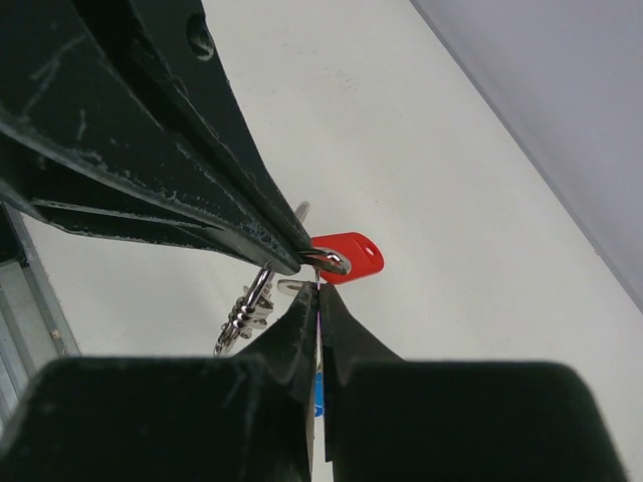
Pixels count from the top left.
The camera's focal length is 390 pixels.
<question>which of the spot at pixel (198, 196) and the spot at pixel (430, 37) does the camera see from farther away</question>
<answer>the spot at pixel (430, 37)</answer>
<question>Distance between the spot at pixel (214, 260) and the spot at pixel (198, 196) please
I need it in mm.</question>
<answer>385 mm</answer>
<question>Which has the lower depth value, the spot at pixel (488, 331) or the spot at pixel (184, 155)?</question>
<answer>the spot at pixel (184, 155)</answer>
